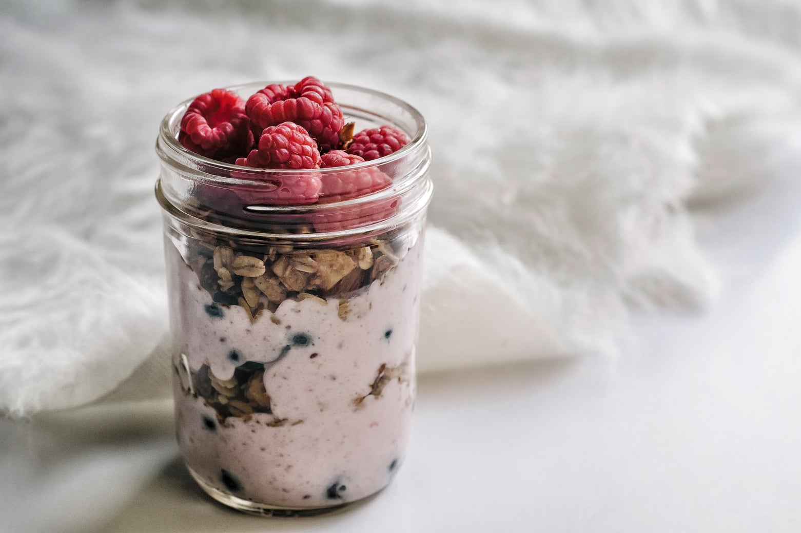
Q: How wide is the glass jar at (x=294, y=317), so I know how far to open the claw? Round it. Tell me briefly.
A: I'd say 0.06 m.
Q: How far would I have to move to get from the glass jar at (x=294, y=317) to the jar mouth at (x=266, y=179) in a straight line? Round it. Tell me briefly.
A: Looks like 0.04 m.
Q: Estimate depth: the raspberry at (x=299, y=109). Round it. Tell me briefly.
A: 0.32 m, roughly.
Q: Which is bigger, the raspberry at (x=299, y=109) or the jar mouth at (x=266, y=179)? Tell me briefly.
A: It'd be the jar mouth.
